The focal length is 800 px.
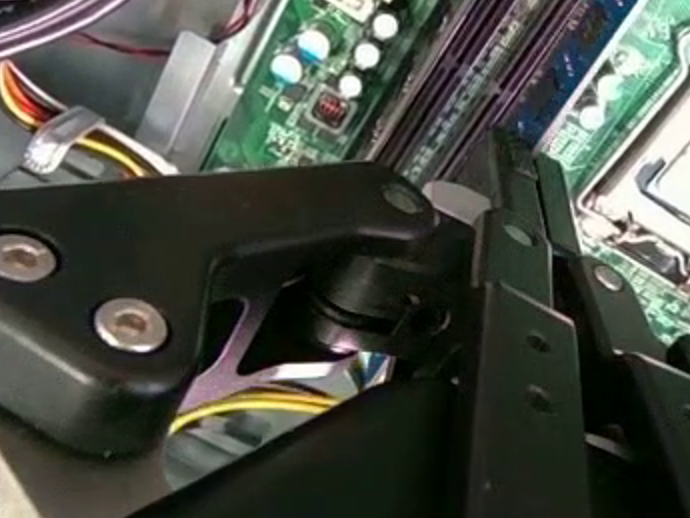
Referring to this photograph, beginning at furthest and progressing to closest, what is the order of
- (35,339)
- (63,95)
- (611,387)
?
(63,95)
(611,387)
(35,339)

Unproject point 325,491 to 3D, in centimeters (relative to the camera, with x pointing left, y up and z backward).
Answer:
(0.2, -2.1, -7.3)

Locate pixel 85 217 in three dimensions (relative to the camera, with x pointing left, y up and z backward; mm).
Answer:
(27, 5, -88)

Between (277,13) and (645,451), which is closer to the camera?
(645,451)

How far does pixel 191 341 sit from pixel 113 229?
0.017 m

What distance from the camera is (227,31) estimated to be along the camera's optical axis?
0.704 feet

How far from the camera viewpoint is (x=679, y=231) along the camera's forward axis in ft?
0.671

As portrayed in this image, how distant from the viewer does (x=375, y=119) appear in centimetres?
19.8

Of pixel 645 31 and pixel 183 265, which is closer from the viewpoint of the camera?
pixel 183 265

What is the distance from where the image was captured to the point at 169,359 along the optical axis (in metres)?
0.076

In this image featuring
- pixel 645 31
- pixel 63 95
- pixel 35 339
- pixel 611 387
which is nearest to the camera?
pixel 35 339

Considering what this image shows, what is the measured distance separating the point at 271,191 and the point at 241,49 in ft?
0.402

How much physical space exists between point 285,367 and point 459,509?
50 millimetres

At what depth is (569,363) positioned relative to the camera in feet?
0.303

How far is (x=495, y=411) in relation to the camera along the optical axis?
7.9 cm

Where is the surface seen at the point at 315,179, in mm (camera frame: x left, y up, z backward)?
(4, 11, -112)

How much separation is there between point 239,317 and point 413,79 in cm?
10.0

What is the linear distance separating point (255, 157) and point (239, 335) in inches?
5.05

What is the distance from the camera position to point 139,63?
230mm

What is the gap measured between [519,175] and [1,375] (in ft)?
0.338

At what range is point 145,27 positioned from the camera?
0.743 feet

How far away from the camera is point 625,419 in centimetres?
9.6

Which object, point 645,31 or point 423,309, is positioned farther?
point 645,31
